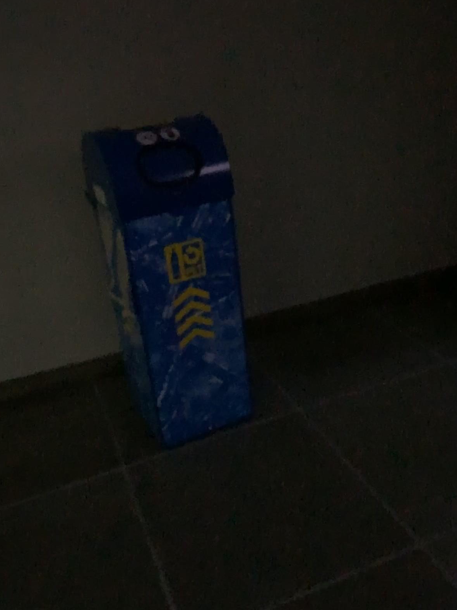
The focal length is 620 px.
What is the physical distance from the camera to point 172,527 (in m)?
1.86

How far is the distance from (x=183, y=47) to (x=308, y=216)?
918mm

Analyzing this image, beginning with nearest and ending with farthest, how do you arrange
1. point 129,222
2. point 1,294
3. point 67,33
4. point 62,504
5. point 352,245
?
1. point 129,222
2. point 62,504
3. point 67,33
4. point 1,294
5. point 352,245

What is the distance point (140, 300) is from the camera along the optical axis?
1964 mm

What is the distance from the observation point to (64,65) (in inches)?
89.0

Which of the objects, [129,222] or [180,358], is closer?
[129,222]

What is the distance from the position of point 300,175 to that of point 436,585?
175cm

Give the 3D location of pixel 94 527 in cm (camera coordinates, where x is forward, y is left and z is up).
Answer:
(190, 41, -67)

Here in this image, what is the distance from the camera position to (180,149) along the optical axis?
1.88m

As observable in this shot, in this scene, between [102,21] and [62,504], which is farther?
[102,21]

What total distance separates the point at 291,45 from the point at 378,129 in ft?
1.87

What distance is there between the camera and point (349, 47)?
103 inches

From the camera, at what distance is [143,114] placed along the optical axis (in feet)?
7.90

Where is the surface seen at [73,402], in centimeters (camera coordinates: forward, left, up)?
(255, 63, -39)

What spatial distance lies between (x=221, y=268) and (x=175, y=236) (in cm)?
20

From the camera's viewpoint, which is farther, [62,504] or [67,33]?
[67,33]

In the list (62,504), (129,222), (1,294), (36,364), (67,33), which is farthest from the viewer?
(36,364)

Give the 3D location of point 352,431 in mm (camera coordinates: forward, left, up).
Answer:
(2185, -435, -444)

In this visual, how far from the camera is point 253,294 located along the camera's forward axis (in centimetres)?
290

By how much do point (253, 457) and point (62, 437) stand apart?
29.2 inches

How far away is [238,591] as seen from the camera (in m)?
1.63

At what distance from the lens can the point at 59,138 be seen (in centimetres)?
235

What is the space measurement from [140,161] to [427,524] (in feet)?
4.37
